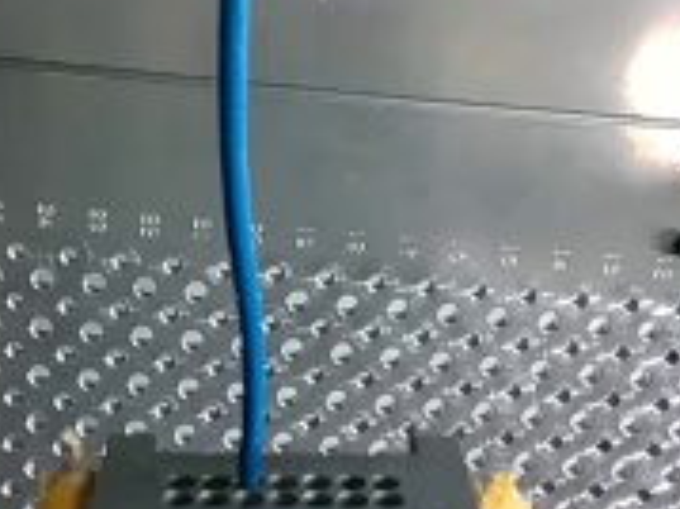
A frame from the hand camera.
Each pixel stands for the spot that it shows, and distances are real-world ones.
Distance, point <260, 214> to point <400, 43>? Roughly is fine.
8 centimetres.
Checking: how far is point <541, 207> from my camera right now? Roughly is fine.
45 centimetres.
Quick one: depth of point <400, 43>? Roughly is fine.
43 centimetres.
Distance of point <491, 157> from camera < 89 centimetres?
Yes.
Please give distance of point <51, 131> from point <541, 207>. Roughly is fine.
19 centimetres.
